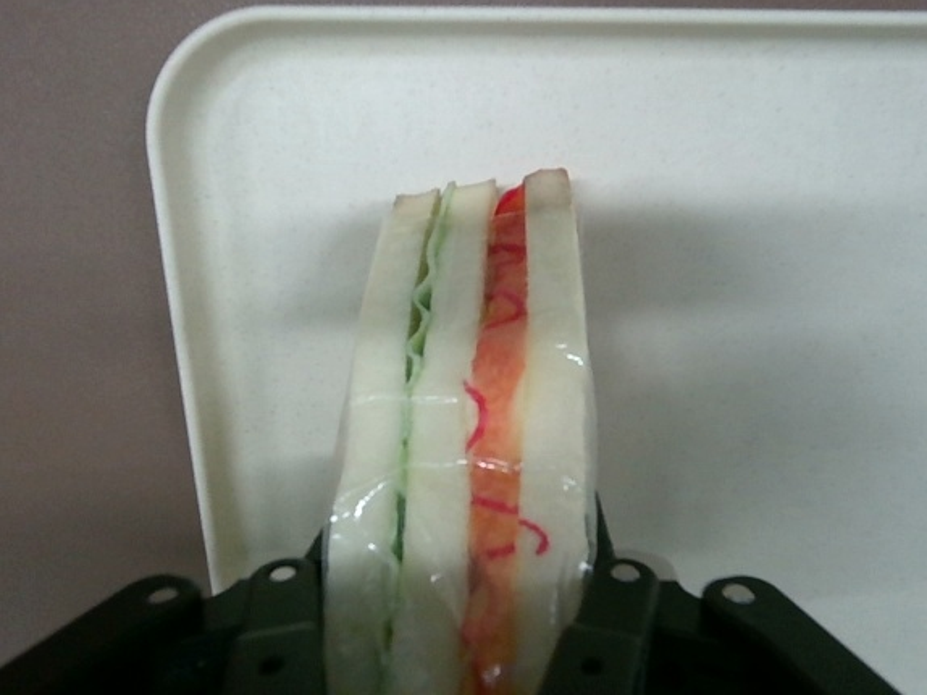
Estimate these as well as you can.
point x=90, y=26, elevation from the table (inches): 0.0
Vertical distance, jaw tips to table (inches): 1.3
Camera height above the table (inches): 7.0
